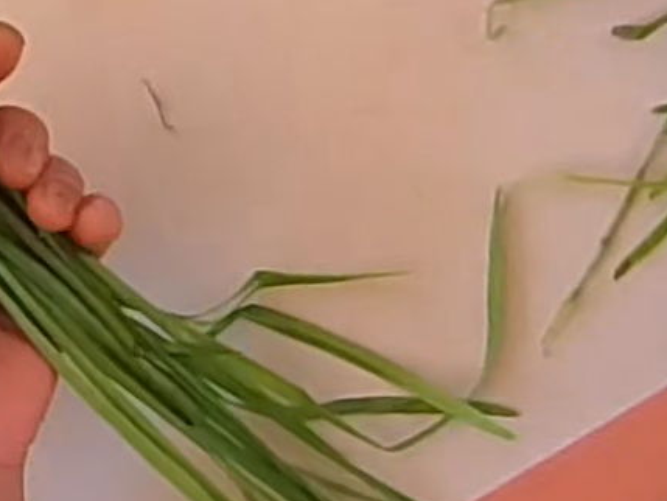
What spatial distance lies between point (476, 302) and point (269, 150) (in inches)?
3.40

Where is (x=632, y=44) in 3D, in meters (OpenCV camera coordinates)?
(0.095, -0.065, 0.382)

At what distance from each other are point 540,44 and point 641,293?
0.087 metres

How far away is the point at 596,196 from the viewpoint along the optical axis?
1.232ft

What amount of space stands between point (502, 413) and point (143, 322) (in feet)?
0.390

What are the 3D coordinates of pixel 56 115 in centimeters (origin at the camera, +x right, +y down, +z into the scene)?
(-9.3, -4.5, 38.1)

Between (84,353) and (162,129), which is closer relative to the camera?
(84,353)

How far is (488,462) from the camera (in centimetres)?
36.9

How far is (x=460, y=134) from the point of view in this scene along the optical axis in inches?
15.10

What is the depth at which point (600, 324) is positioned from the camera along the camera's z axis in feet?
1.217

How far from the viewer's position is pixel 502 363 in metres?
0.372

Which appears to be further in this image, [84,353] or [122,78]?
[122,78]

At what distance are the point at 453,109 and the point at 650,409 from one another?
116mm

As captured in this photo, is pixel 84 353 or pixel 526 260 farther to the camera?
pixel 526 260

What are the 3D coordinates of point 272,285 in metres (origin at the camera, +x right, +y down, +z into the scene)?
(-0.020, 0.012, 0.376)

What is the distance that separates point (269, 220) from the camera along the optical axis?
38.7cm

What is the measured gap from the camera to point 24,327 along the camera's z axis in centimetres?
32.2

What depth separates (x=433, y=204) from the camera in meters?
0.383

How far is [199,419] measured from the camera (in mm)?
347

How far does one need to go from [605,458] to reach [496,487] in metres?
0.035

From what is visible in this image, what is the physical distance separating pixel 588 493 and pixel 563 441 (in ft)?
0.060
